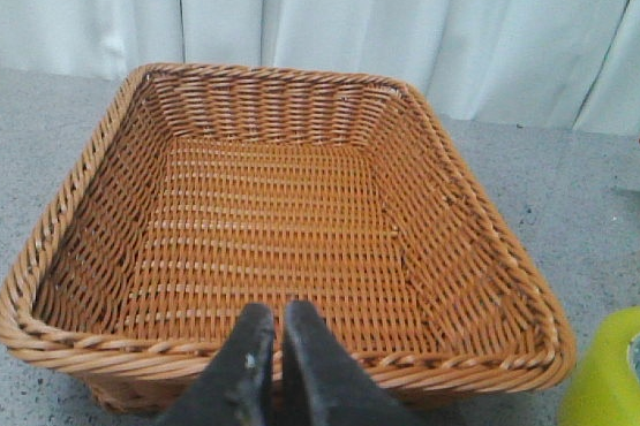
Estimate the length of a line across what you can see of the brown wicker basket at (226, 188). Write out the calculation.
Actual span ≈ 24.2 cm
Edges: (28, 240), (509, 229)
Apparent span = √((509 − 28)² + (240 − 229)²) = 481 px
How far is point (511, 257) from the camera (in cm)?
28.6
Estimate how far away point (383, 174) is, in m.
0.446
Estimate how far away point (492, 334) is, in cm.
27.4
